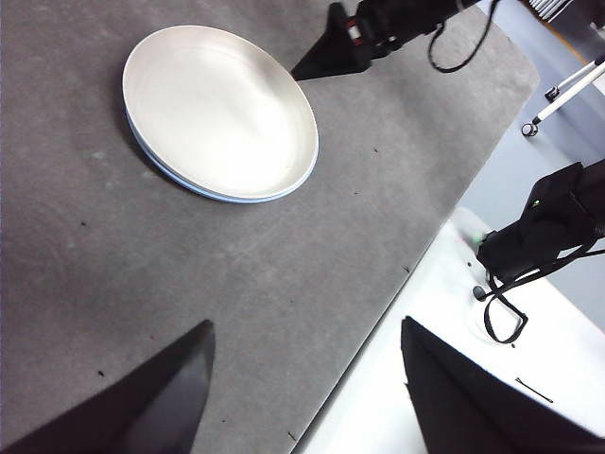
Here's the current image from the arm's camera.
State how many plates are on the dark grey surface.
One plate

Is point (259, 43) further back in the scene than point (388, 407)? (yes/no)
Yes.

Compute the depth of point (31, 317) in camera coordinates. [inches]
Depth: 12.3 inches.

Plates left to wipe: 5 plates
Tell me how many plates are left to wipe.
5 plates

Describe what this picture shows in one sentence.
A white plate with a blue rim sits on a dark grey surface, with black robotic-looking parts and cables to the upper right and right, and two blurry dark gripper fingers at the bottom edge.

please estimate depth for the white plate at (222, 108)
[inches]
I'd say 18.4 inches.

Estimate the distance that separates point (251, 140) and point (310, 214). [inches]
They're about 4.0 inches apart.

